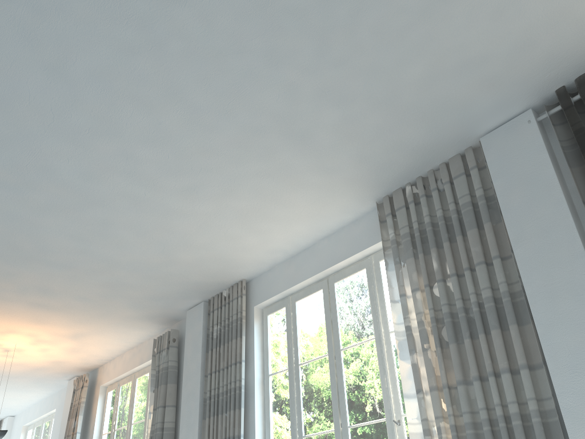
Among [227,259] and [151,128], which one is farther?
[227,259]

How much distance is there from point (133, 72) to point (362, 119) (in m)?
1.43

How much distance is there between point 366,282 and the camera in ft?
13.9

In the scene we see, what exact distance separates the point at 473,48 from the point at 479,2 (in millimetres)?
297

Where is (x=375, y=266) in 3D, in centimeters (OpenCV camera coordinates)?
(68, 34, 420)

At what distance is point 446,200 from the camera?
3681mm

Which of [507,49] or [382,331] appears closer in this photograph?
[507,49]

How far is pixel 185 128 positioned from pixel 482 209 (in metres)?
2.01

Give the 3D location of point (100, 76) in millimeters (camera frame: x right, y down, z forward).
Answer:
(-1090, -848, 2871)

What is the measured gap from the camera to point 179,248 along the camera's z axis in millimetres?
4699

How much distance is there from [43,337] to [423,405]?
5366 millimetres

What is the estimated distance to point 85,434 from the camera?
7.64 meters

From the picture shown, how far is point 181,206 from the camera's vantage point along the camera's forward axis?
409 cm

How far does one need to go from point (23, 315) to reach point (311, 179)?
4167mm

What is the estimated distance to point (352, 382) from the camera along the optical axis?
403 centimetres

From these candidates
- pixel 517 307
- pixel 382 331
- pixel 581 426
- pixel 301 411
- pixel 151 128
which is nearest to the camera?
pixel 581 426

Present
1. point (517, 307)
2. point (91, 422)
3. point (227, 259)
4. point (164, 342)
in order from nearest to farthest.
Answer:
1. point (517, 307)
2. point (227, 259)
3. point (164, 342)
4. point (91, 422)

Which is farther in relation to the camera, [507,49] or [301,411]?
[301,411]

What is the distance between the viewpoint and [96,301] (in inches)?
224

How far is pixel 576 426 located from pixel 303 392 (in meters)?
2.36

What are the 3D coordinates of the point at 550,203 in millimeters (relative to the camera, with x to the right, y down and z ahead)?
(1509, -129, 2963)

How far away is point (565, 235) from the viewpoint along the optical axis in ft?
9.32

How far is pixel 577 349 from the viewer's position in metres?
2.62
